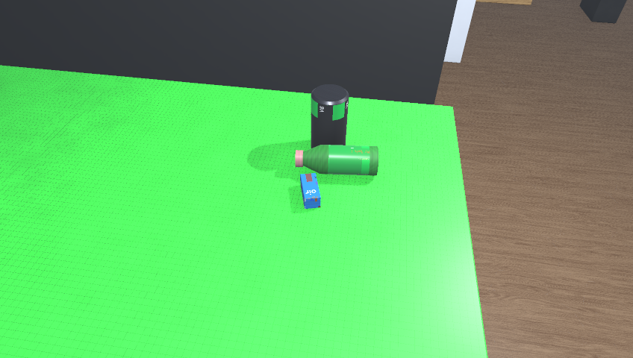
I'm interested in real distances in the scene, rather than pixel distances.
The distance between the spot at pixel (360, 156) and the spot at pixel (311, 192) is 4.2 inches.
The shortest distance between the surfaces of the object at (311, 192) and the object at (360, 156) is 0.4 inches.
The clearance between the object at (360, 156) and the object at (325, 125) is 0.3 inches.
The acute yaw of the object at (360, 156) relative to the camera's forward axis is 89 deg.
